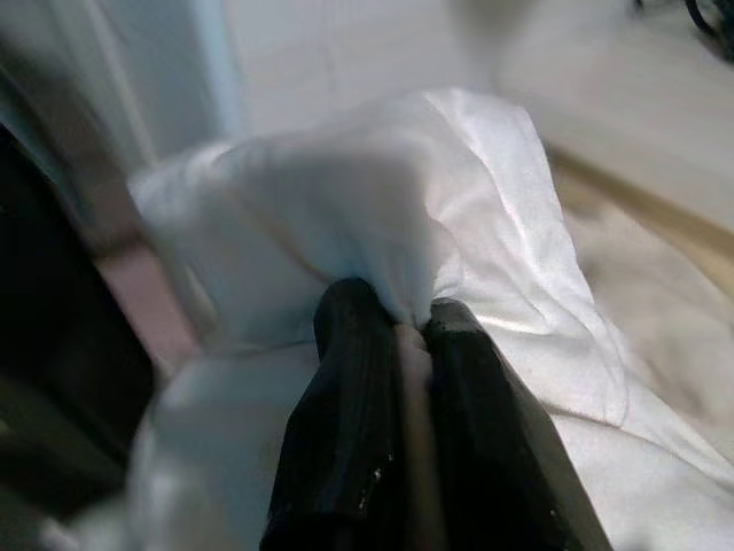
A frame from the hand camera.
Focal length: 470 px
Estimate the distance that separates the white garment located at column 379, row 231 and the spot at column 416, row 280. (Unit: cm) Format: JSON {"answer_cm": 1.2}
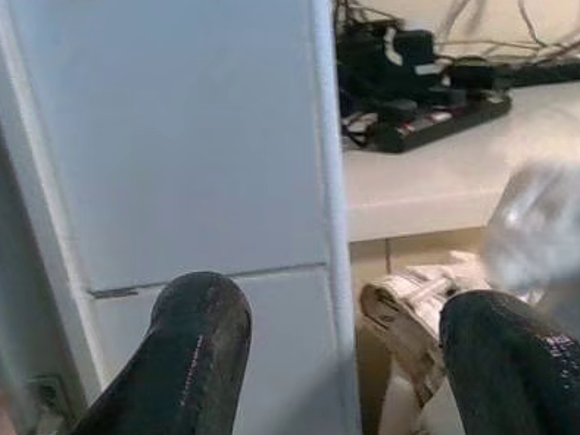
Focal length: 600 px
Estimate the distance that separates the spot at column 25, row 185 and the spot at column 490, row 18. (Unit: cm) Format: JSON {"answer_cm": 89.6}
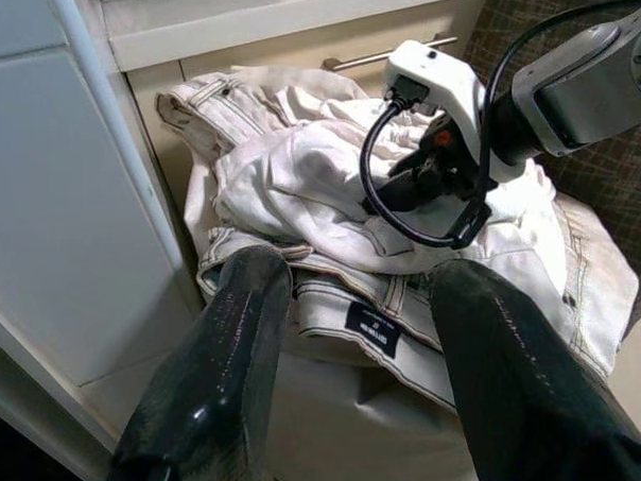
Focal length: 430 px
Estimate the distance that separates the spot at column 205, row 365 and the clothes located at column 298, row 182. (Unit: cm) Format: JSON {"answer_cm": 26.2}
